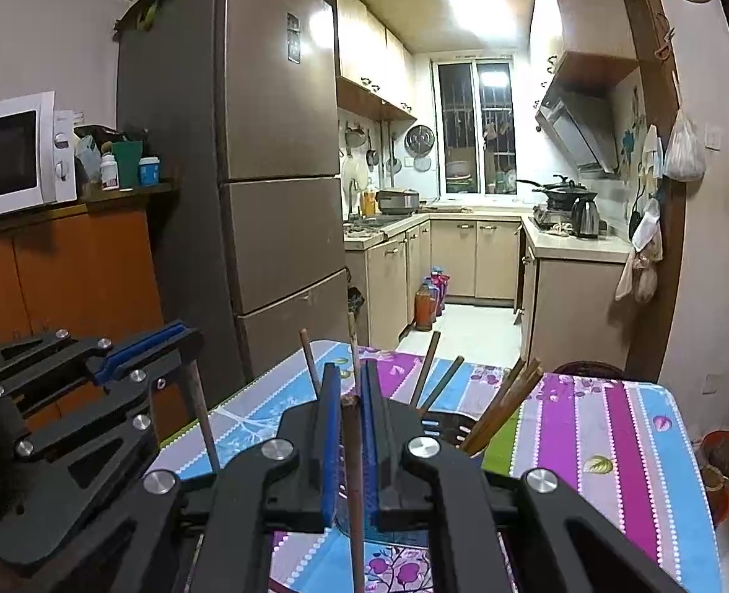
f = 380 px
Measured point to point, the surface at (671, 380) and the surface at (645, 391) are 100.1 centimetres apart.
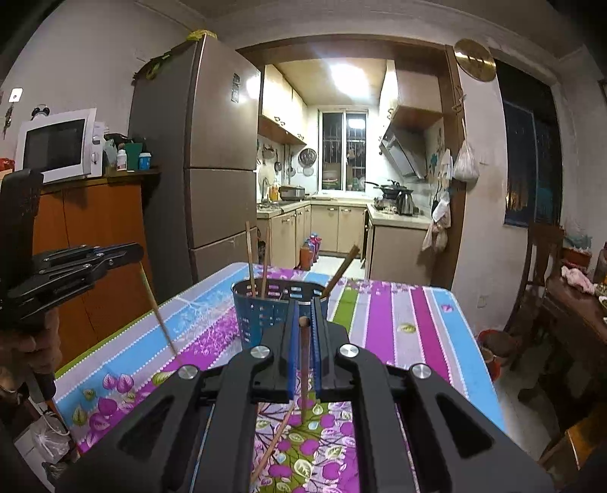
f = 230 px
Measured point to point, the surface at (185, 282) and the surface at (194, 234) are 25.7 centimetres apart.
